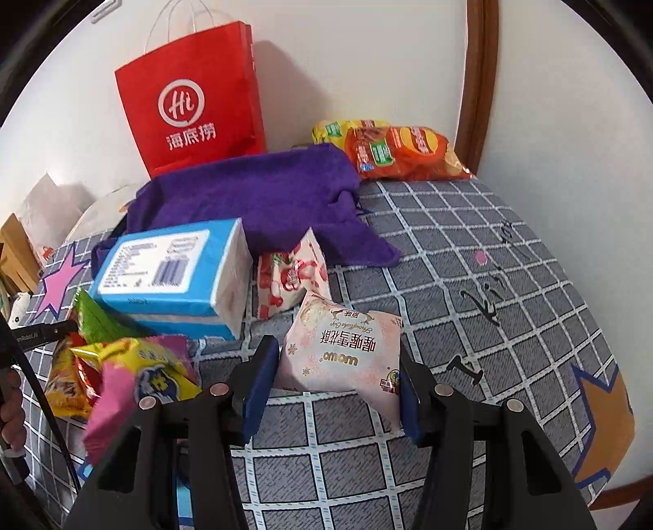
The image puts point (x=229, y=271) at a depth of 17.4 centimetres.
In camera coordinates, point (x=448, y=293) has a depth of 20.9 centimetres.
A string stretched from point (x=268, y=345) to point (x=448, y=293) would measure 17.1 centimetres.
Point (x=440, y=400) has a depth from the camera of 6.8 centimetres.
